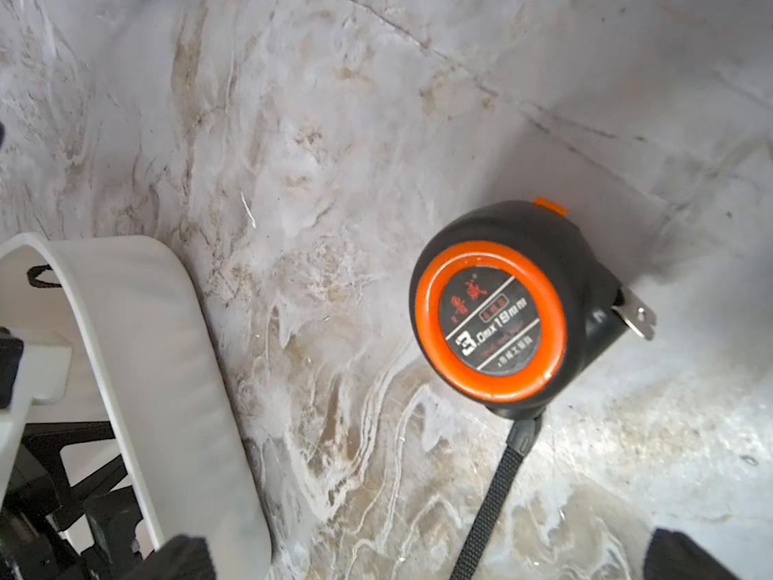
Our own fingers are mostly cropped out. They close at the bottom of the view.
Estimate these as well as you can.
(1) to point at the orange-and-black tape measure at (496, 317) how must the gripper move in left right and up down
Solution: I'd say 1.7 centimeters right and 2.5 centimeters up.
